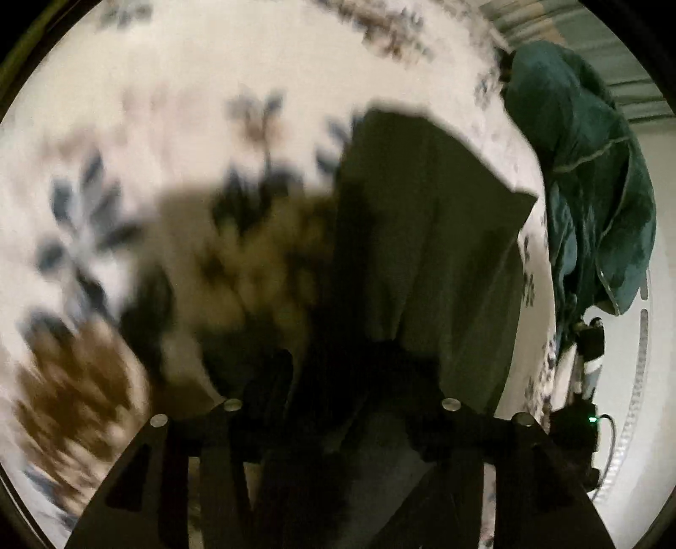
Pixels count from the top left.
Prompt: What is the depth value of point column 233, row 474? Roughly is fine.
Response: 2 inches

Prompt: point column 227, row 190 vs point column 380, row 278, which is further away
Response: point column 380, row 278

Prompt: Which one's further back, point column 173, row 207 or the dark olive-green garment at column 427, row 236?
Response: the dark olive-green garment at column 427, row 236

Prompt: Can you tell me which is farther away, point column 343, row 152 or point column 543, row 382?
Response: point column 543, row 382

